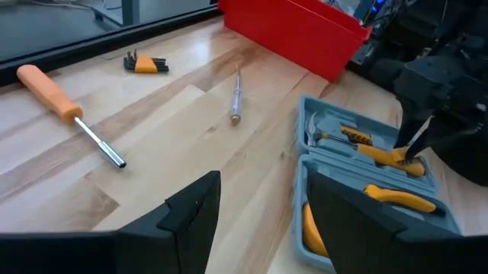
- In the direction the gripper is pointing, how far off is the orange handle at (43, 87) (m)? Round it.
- 0.17 m.
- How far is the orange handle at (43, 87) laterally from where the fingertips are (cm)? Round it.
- Left 23 cm.
